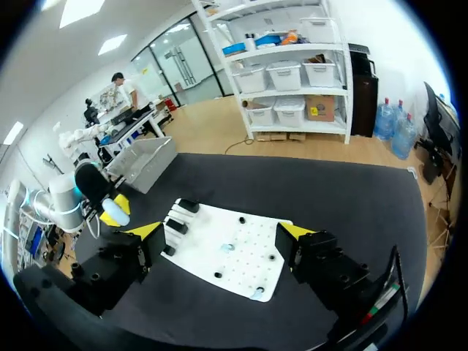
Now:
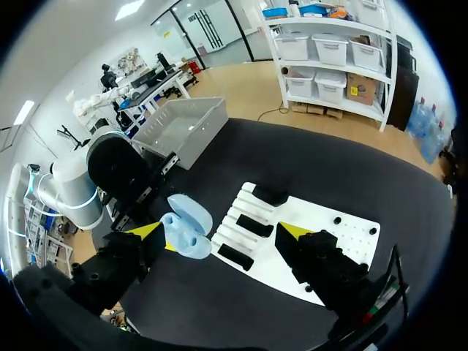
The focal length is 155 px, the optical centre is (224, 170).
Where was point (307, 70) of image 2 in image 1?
[268, 99]
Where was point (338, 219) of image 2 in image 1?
[242, 218]
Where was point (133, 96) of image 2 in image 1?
[112, 133]
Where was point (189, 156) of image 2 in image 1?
[145, 183]
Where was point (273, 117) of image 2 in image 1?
[239, 148]
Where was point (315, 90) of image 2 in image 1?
[276, 117]
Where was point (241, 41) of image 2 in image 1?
[213, 77]
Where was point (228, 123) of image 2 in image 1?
[177, 157]
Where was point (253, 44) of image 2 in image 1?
[223, 80]
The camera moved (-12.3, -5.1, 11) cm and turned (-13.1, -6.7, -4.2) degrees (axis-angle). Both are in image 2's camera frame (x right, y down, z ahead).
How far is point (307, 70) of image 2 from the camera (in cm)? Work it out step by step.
Same point in image 1: (268, 99)
Lens distortion: too large to triangulate
Depth by eye ≈ 118.4 cm
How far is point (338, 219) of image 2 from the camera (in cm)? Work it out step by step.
Same point in image 1: (242, 218)
Lens distortion: too large to triangulate
Depth by eye ≈ 19.5 cm
